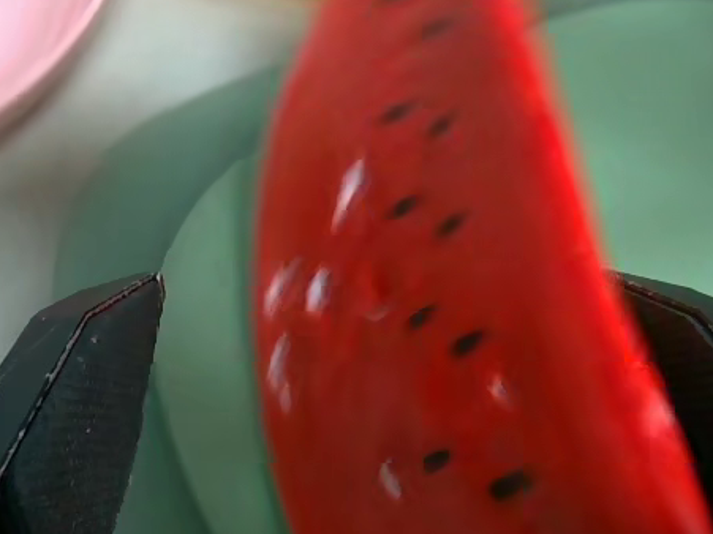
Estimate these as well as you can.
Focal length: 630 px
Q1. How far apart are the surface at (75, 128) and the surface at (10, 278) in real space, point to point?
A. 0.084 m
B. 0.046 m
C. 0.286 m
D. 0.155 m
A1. B.

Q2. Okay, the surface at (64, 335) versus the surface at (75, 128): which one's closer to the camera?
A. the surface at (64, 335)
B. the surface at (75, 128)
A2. A.

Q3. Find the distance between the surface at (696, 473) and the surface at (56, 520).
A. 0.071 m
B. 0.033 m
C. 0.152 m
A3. A.

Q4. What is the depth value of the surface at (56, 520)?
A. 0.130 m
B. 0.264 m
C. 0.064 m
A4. C.

